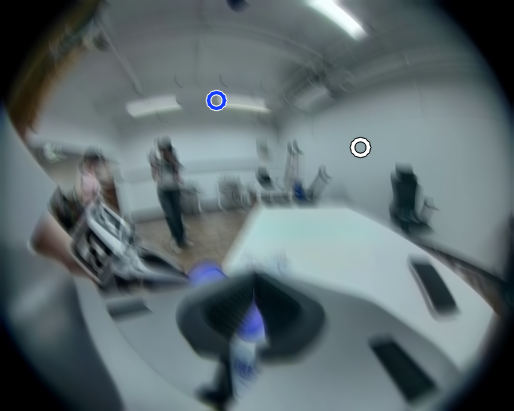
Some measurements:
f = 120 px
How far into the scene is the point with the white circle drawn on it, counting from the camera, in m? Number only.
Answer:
1.83
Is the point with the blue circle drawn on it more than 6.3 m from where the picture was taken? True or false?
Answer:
false
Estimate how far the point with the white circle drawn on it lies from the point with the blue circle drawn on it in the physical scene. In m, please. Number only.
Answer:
3.82
